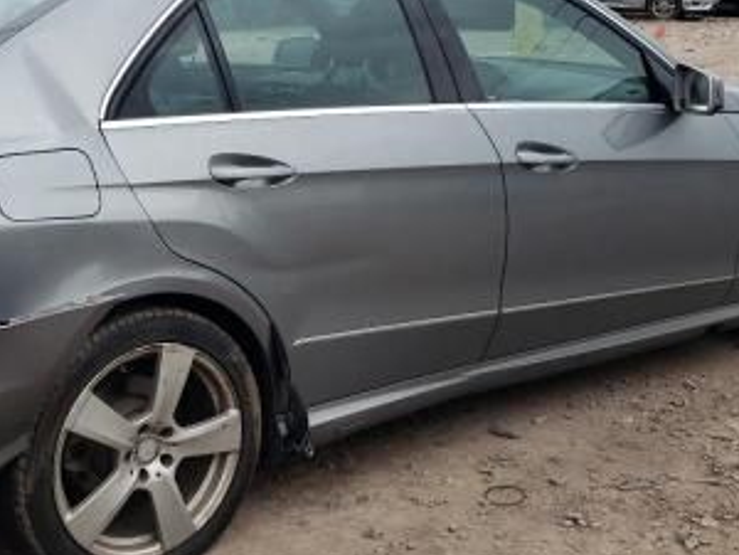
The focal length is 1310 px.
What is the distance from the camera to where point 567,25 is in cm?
421

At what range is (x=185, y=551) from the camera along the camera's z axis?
324 centimetres

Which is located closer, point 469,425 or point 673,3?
point 469,425

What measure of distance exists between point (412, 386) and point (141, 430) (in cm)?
92

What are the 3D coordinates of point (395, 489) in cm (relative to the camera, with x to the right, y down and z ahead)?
(7, 60, 377)

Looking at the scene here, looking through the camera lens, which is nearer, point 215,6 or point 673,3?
point 215,6

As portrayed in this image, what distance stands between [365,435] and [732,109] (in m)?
1.69

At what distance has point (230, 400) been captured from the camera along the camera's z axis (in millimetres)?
3229

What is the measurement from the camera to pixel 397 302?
141 inches

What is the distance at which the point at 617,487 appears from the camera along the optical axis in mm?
3861

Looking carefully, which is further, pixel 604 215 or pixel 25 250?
pixel 604 215

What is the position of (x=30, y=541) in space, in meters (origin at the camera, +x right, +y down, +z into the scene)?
(-0.77, 0.60, 2.94)

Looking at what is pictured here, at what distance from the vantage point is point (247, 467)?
3.32 metres

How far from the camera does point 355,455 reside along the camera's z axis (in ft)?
13.1

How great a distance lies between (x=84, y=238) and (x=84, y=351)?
25 centimetres

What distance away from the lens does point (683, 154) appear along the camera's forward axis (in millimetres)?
4317

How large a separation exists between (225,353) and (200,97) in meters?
0.64

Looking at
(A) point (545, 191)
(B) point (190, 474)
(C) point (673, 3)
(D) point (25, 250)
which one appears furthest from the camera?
(C) point (673, 3)

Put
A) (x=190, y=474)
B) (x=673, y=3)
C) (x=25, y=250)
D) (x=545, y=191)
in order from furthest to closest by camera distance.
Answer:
1. (x=673, y=3)
2. (x=545, y=191)
3. (x=190, y=474)
4. (x=25, y=250)

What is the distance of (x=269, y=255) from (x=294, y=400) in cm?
41

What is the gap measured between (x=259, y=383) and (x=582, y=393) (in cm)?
155

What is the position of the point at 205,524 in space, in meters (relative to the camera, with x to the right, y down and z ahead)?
(-0.41, 0.61, 3.26)

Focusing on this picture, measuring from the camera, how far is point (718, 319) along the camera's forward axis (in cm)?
466
